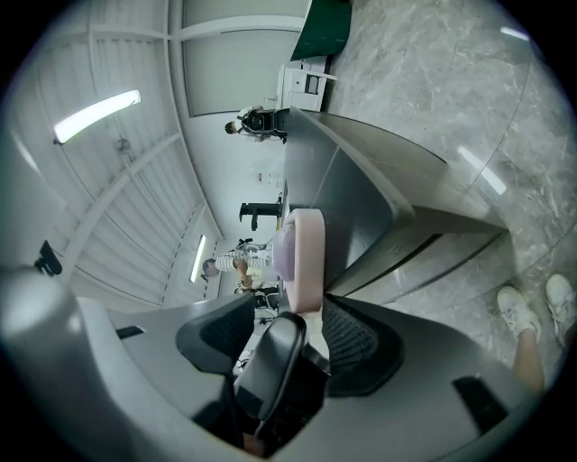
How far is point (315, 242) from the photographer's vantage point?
9.9 centimetres

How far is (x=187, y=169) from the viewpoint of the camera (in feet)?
8.40

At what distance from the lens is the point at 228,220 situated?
4.12 metres

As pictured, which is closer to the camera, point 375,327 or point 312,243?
point 375,327

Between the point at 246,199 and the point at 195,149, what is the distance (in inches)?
69.22

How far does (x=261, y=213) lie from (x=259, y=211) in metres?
0.01

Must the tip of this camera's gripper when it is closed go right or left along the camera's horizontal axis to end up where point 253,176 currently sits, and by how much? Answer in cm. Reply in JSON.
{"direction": "left", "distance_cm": 78.2}

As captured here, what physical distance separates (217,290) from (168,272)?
69.93 inches

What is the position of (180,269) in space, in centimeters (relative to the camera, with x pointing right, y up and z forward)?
(-222.9, -82.6, 234.1)

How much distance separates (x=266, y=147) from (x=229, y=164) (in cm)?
92.8

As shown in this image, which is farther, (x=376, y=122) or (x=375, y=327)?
(x=376, y=122)

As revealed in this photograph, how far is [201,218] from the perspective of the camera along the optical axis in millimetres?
3516

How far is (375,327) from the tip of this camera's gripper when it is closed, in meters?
0.08

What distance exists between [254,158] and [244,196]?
3.588 ft

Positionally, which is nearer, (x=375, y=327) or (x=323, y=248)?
(x=375, y=327)

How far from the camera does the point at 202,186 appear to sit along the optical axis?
310.2cm

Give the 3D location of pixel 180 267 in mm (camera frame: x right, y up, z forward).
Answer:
(-2224, -786, 2342)

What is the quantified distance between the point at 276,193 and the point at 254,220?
9.907ft

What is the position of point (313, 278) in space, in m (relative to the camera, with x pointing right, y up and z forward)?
(0.020, -0.037, 0.100)

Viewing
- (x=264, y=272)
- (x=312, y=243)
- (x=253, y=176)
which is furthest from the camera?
(x=253, y=176)

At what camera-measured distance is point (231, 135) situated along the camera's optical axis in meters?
2.26

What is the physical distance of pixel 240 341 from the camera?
6.9 cm

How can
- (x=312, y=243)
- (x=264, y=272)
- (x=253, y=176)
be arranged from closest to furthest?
(x=312, y=243) → (x=264, y=272) → (x=253, y=176)

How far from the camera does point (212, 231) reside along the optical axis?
168.63 inches

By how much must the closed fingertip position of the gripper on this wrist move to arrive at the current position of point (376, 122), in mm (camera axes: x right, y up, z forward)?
(692, 883, 661)

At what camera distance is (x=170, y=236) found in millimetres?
2292

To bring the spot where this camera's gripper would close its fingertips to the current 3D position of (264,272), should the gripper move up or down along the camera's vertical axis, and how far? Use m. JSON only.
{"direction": "down", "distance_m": 0.175}
